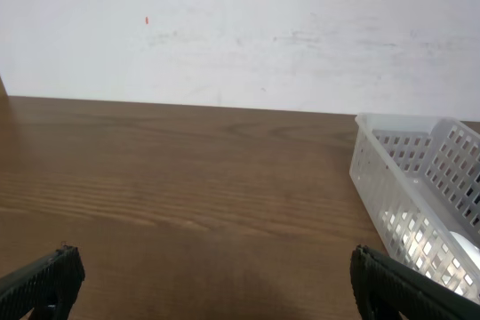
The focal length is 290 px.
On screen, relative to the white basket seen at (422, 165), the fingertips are lower.
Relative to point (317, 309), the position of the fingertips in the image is higher.
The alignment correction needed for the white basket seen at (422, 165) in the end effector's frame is 29.5 centimeters right and 11.4 centimeters down.
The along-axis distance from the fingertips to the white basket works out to 29.2 centimeters.
